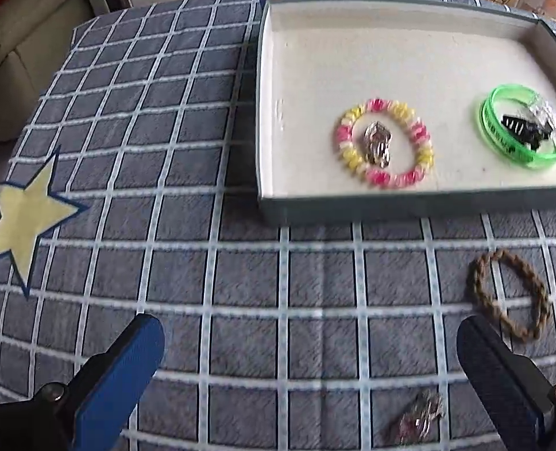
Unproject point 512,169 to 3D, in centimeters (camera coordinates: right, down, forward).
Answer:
(16.7, -4.0, 21.1)

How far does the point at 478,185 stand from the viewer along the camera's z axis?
209 mm

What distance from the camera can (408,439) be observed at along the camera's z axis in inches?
6.01

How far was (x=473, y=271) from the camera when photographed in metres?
0.188

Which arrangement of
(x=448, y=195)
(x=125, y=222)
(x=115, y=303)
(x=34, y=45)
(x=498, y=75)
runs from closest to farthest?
1. (x=448, y=195)
2. (x=115, y=303)
3. (x=125, y=222)
4. (x=498, y=75)
5. (x=34, y=45)

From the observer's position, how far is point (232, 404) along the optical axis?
0.564 feet

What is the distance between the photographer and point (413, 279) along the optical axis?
0.625 ft

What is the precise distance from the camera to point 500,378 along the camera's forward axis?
7.1 cm

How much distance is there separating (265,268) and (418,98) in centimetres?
17.3

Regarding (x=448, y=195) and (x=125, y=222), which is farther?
(x=125, y=222)

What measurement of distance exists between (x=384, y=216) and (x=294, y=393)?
4.42 inches

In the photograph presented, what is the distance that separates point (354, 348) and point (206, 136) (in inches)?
6.97

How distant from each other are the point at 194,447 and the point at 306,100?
0.243 meters

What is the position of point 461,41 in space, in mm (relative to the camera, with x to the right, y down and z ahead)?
(177, -182, 279)

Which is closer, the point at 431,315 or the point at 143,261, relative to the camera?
the point at 431,315

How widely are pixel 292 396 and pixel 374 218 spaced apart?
11.1cm

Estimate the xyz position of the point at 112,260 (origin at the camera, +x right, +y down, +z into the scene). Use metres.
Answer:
(-0.110, 0.024, 0.217)

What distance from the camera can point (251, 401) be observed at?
0.563 ft

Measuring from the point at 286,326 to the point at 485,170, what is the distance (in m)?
0.169

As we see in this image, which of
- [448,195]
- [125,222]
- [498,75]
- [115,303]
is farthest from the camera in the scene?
[498,75]

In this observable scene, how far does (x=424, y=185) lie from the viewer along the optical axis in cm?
21.3

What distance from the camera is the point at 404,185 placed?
211mm
